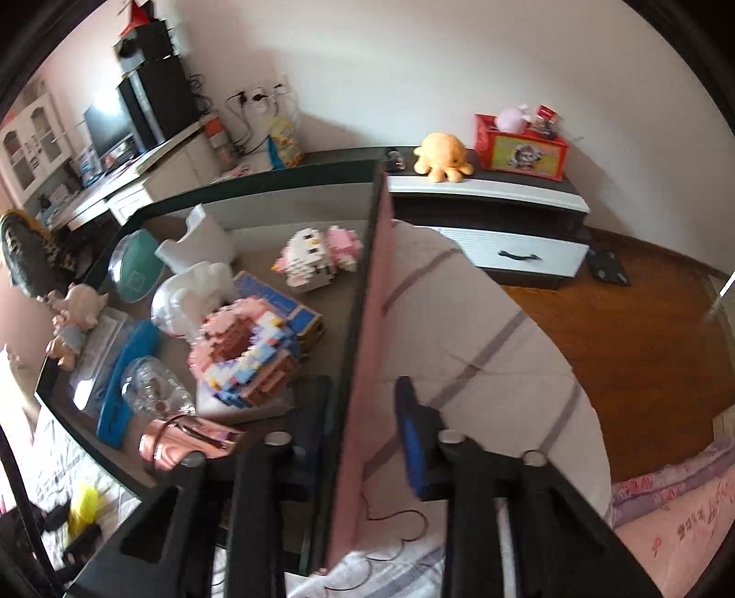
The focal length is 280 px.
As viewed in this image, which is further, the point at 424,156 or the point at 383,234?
the point at 424,156

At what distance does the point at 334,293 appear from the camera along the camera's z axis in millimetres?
175

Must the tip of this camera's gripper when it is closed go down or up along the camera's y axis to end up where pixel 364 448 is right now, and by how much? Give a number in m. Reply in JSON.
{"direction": "down", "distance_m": 0.026}

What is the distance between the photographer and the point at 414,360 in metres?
0.148

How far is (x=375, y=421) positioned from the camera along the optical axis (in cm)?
13.3

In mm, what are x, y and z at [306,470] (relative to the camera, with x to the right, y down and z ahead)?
(-16, 44, 70)

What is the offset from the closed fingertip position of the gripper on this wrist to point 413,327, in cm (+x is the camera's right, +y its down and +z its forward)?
(2.8, -2.9, 3.0)

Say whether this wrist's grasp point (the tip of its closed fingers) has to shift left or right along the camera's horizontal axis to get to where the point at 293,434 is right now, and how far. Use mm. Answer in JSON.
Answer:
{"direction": "left", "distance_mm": 22}

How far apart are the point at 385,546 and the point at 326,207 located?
0.227 meters

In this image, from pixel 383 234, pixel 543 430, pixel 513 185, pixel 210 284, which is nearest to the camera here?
pixel 543 430

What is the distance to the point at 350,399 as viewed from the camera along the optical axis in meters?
0.098

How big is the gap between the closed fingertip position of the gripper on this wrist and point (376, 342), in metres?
0.027

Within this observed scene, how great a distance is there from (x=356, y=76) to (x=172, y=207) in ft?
3.129

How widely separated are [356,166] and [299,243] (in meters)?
0.073

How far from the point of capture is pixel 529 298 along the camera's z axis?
963mm

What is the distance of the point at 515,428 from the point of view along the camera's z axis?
0.384 feet

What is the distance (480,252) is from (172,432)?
3.258 feet

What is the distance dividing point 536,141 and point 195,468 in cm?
107.6

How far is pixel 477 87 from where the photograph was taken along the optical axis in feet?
2.353

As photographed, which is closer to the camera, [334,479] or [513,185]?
[334,479]

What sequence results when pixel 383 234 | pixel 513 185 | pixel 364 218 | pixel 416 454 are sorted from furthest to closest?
pixel 513 185, pixel 364 218, pixel 383 234, pixel 416 454

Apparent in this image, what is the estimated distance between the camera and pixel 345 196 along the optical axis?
20.4cm

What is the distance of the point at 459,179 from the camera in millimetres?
776

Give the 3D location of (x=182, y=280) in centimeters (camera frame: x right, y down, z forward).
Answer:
(-10.0, -1.9, 13.4)

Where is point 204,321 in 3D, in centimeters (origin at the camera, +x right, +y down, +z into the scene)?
(-8.2, 0.3, 13.2)

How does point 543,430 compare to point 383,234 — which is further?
point 383,234

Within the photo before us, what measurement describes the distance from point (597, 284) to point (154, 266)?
145.7 cm
